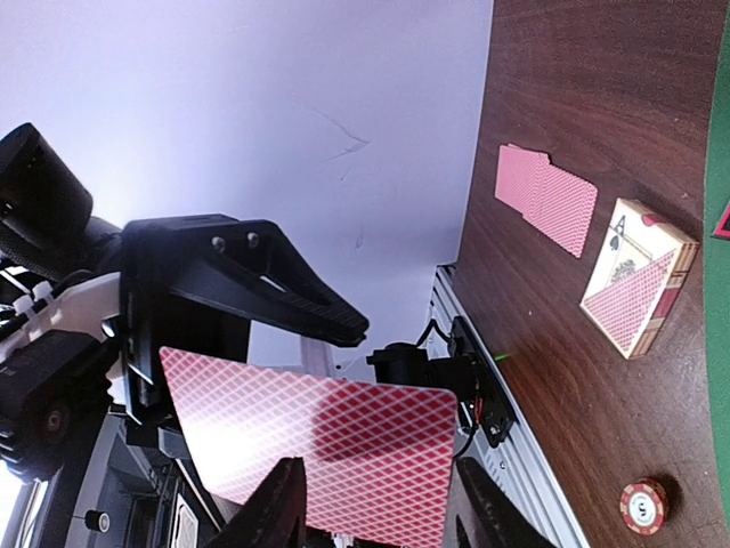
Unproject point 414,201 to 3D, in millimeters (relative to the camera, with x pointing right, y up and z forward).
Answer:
(68, 108, 591)

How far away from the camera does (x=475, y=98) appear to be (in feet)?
1.64

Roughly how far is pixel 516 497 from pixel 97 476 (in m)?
4.38

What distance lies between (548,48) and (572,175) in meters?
0.13

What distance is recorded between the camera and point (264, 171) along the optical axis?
53.2 cm

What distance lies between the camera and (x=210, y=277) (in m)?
0.12

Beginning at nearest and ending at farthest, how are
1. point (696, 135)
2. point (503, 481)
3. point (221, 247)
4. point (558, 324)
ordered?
point (221, 247) → point (696, 135) → point (558, 324) → point (503, 481)

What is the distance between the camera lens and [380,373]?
44.4cm

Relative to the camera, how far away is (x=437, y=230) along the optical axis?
62.3 centimetres

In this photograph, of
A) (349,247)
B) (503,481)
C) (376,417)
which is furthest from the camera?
(349,247)

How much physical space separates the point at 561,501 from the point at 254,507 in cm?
35.6

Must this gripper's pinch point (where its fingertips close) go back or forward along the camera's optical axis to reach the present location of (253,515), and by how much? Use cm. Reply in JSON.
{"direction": "back", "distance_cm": 2.8}

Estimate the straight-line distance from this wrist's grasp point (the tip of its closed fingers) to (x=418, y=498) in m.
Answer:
0.02

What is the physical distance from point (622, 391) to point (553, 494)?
149mm

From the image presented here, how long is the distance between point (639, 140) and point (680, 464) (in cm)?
22.4

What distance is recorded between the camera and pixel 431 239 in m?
0.63

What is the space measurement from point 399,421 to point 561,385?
0.29 m

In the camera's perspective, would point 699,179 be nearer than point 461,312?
Yes

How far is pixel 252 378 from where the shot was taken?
0.11 m

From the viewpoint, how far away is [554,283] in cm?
33.8

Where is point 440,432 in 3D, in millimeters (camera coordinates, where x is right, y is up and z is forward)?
(18, -40, 91)

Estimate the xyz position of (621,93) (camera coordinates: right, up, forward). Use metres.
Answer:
(0.188, 0.134, 0.227)

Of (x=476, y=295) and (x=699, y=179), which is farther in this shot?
(x=476, y=295)

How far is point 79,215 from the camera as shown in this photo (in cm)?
16.1

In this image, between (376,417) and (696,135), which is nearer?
(376,417)

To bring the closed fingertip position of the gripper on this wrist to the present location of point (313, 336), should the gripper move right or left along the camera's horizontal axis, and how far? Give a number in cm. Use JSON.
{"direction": "left", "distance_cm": 2.1}

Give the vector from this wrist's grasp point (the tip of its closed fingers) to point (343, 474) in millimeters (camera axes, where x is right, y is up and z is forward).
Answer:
(-9, -4, 9)
